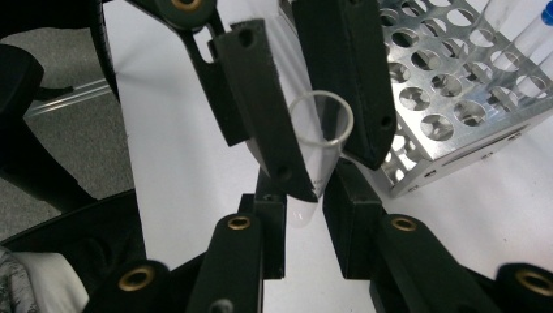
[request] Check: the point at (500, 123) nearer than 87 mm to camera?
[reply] no
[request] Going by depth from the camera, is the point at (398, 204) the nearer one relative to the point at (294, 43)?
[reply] yes
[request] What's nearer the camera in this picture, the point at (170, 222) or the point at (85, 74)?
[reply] the point at (170, 222)
